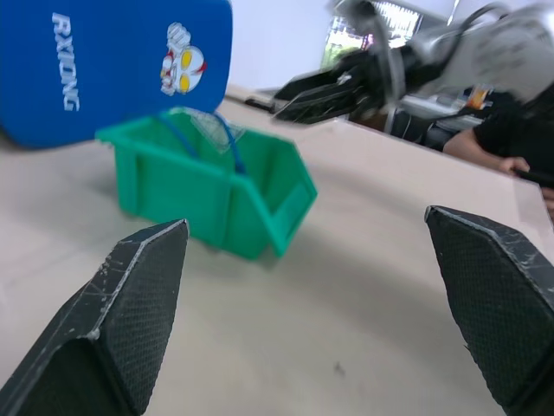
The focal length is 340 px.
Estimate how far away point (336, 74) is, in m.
0.32
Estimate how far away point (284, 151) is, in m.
0.33
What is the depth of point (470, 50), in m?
0.28
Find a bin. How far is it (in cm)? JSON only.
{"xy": [207, 195], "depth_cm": 25.8}
